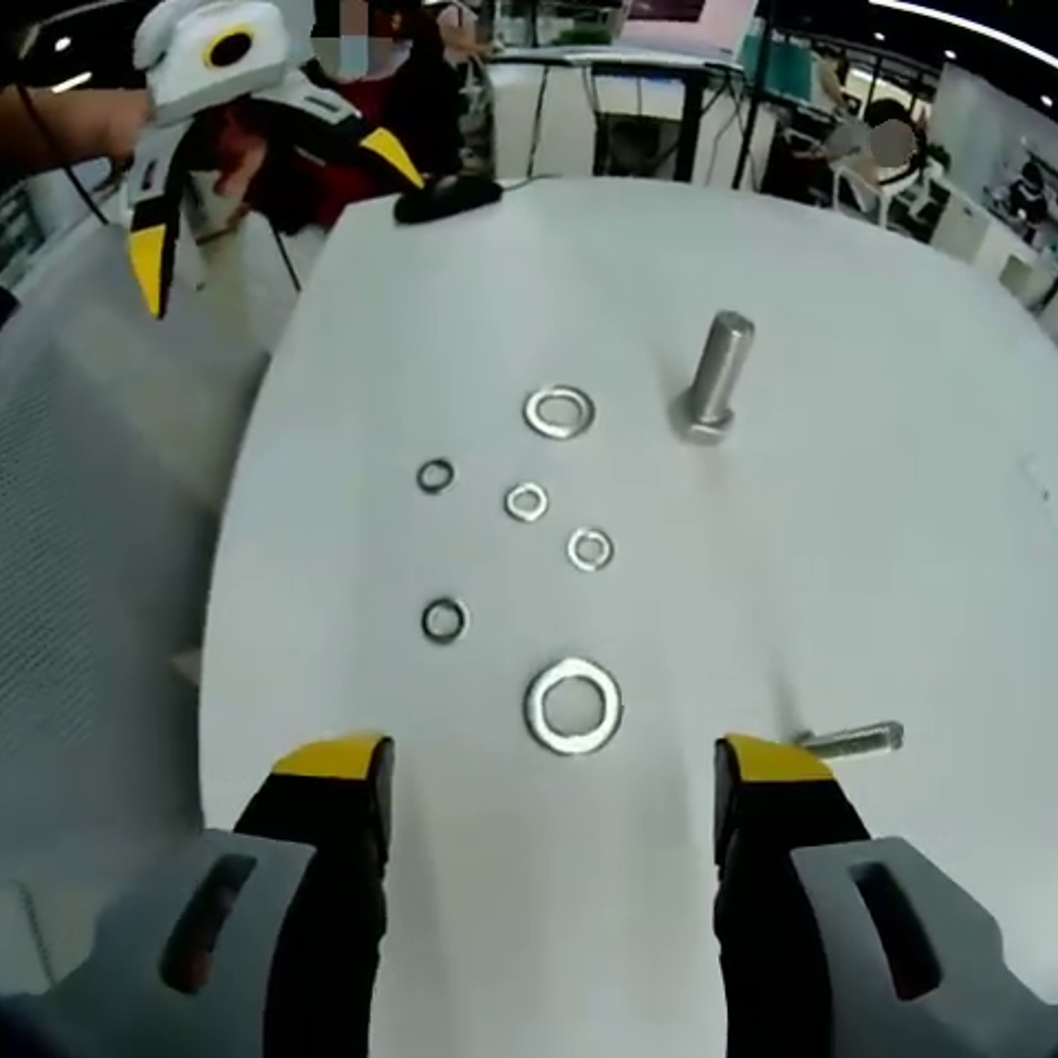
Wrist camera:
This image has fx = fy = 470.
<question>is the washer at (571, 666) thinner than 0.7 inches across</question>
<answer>Nope</answer>
